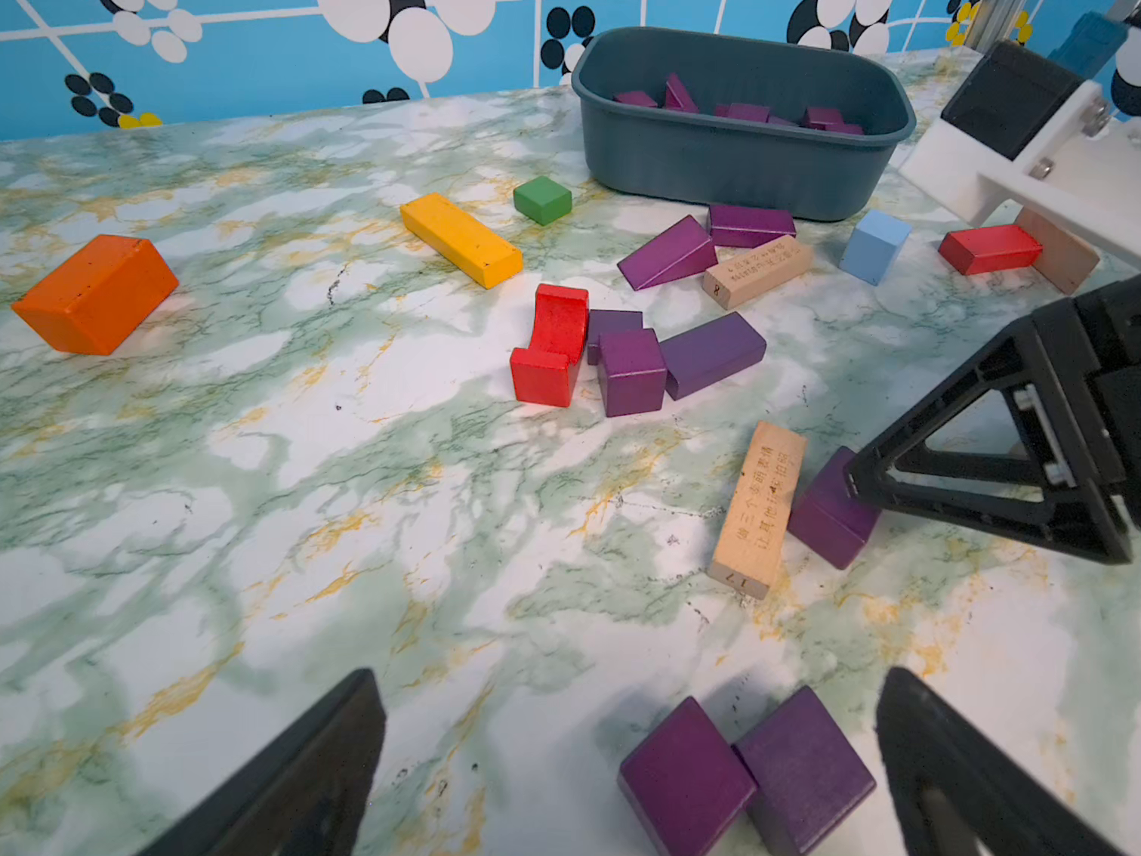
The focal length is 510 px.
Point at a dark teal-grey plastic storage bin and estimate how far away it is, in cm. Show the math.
Position in the image: (733, 169)
Opposite edges: (579, 100), (895, 145)
Span in the image = √((895 − 579)² + (145 − 100)²) = 319 px
True span ≈ 21.0 cm
Depth = focal length × true span / span in the image = 510 × 21.0 / 319 = 33.6 cm
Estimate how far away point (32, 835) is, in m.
0.156
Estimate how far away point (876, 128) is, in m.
0.407
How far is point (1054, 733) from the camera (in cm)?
18.4
